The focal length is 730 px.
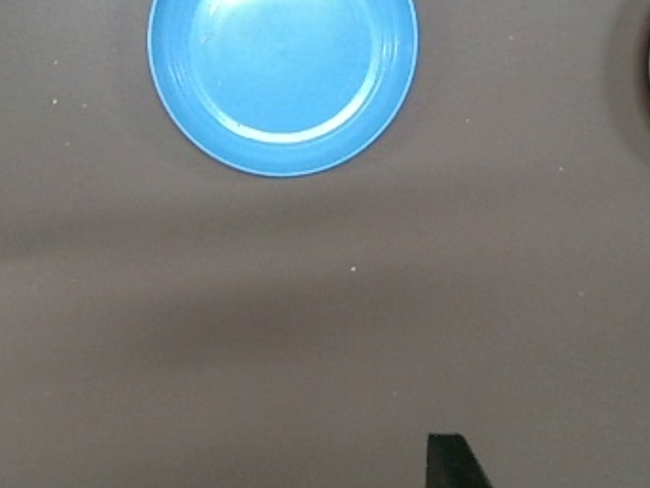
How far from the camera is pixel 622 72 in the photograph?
23.09 inches

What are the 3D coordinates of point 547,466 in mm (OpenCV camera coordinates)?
(191, 191, 675)

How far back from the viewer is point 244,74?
21.53 inches

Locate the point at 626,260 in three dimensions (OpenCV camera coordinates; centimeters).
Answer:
(24.7, 1.2, 63.0)

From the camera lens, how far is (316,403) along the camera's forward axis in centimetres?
63.5

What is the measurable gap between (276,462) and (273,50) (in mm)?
348

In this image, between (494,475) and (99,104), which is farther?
(494,475)

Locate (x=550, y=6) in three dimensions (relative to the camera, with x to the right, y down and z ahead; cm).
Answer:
(17.4, -18.4, 56.7)

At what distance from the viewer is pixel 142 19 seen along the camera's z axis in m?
0.534

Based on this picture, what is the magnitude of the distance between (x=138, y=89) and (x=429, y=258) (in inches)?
10.61

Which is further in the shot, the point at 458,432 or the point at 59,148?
the point at 458,432

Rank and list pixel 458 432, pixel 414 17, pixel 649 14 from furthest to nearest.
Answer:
pixel 458 432 > pixel 649 14 > pixel 414 17

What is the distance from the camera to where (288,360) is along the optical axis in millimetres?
621

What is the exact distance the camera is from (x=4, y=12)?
1.706ft

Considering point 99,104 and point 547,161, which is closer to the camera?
point 99,104

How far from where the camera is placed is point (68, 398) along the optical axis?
0.609 meters

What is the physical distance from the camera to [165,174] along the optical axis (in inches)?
22.37

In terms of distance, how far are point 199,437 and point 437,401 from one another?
204 mm

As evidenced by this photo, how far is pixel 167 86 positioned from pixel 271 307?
199 millimetres

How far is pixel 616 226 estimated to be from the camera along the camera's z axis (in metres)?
0.621

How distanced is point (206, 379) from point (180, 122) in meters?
0.219

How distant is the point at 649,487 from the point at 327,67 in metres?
0.467

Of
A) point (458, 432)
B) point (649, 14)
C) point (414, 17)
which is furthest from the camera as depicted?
point (458, 432)
